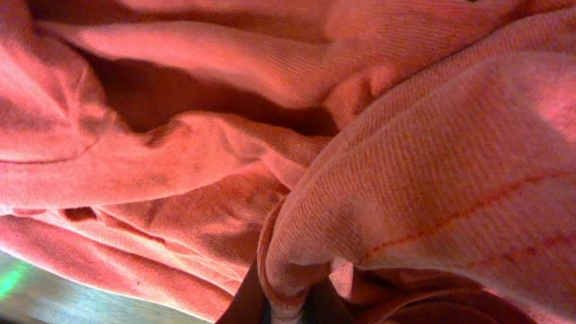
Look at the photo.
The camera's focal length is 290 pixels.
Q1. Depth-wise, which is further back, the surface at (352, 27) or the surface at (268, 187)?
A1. That's the surface at (268, 187).

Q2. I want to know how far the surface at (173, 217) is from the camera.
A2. 11.8 cm from the camera.

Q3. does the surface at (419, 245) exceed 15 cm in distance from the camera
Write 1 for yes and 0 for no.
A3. 0

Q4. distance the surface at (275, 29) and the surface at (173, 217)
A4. ~8.2 cm

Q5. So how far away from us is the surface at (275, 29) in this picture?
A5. 9.3 cm.

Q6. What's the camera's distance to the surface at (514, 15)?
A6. 8.3 cm from the camera.

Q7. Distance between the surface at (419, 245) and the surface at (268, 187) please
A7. Somewhere around 5.4 cm.

